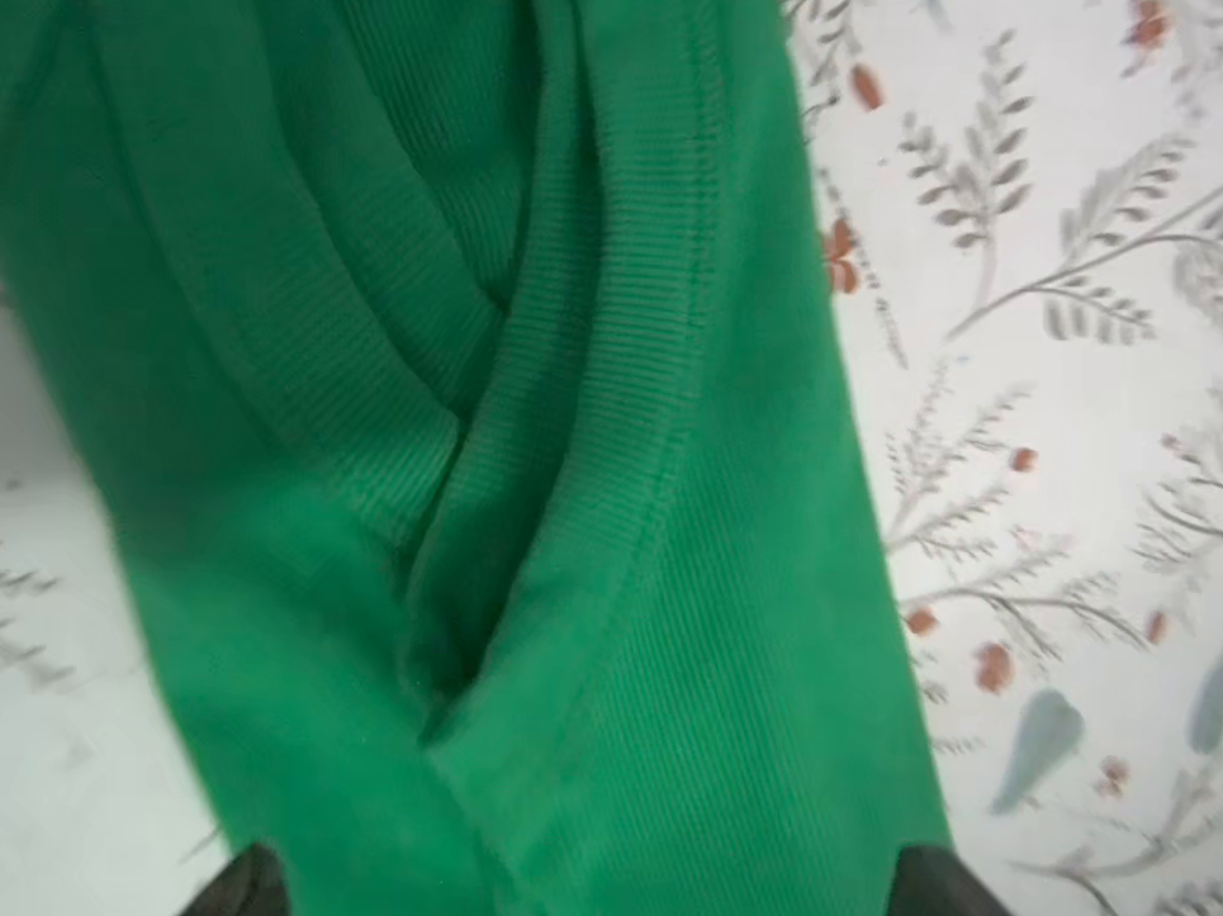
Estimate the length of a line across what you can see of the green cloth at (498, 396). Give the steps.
Real span ≈ 13.7 cm
Edges: (96, 477), (831, 330)
Span in the image = √((831 - 96)² + (477 - 330)²) = 750 px
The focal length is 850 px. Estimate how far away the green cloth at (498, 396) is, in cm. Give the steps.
Distance = focal length × real span / span in the image = 850 × 13.7 / 750 = 15.5 cm
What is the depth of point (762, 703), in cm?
16.2
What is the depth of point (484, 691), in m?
0.14
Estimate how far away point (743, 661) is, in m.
0.16
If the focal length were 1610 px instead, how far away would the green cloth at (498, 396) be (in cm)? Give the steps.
Distance = focal length × real span / span in the image = 1610 × 13.7 / 750 = 29.4 cm
